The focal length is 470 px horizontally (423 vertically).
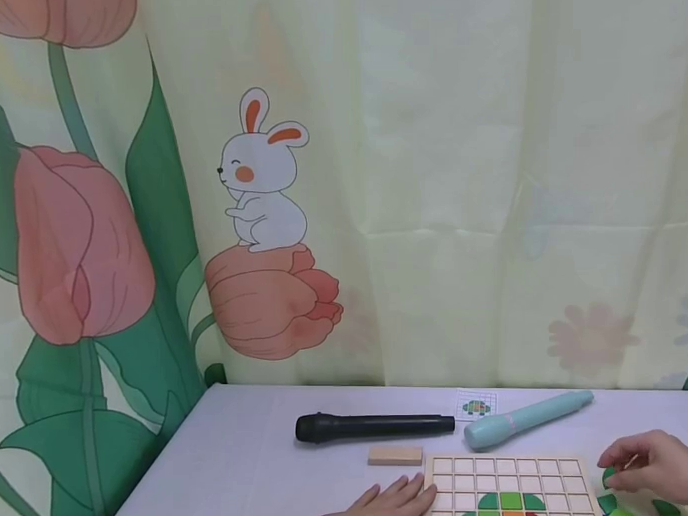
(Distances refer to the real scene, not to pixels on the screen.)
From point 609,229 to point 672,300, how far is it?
0.577ft

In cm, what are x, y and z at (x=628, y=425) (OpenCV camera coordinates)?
(42.7, 28.0, 62.0)

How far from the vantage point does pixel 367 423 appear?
689mm

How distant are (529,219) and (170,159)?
1.717ft

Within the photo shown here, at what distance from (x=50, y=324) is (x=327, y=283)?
1.148ft

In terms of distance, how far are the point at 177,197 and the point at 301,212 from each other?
18.9 centimetres

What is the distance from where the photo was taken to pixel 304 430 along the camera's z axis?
699mm

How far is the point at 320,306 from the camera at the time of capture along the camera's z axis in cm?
79.5

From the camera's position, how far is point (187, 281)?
0.829m

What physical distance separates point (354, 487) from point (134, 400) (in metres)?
0.350

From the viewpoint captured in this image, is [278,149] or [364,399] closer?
[278,149]

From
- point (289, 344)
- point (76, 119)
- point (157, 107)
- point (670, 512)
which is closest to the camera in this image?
point (670, 512)

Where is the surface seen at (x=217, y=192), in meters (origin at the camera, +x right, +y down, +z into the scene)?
(-0.169, -0.098, 0.706)

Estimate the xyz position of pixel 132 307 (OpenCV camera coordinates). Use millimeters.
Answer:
(-285, 79, 715)

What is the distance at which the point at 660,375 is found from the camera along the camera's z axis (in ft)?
2.293

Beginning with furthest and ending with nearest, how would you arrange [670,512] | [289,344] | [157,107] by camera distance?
1. [289,344]
2. [157,107]
3. [670,512]

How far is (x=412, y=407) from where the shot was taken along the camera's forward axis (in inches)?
28.43

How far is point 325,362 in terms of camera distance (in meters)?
0.845

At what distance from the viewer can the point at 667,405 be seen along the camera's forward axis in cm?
64.9

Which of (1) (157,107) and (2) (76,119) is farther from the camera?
(1) (157,107)

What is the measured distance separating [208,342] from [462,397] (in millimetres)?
458

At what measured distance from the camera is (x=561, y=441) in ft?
2.035
